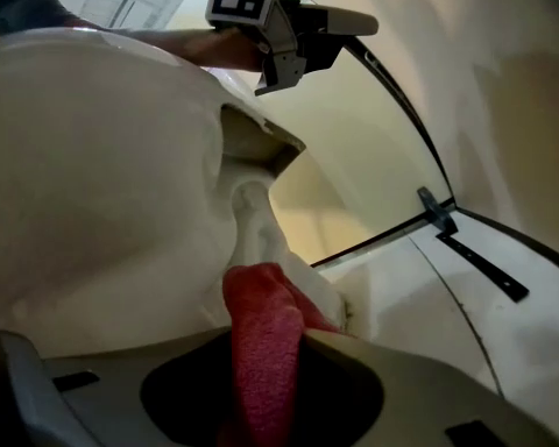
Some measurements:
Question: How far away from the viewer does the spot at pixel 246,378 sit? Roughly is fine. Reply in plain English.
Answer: That's 62 millimeters.

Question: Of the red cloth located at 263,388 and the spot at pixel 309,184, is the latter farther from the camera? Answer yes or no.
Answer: yes

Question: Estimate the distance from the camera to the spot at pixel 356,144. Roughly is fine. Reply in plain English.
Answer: The depth is 443 millimeters.

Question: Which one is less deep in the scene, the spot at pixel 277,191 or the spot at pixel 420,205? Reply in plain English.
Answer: The spot at pixel 420,205.

